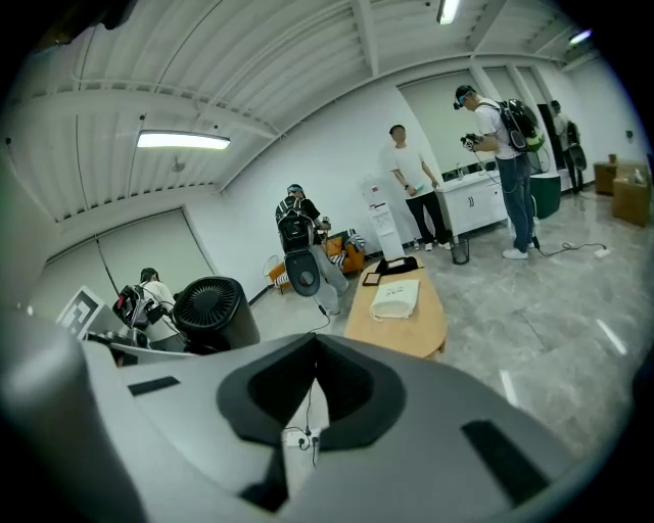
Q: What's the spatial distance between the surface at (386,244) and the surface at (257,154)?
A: 2.66 meters.
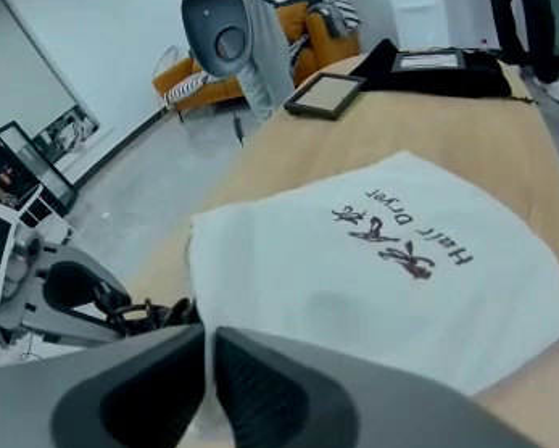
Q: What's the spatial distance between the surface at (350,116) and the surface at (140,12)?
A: 2.83 meters.
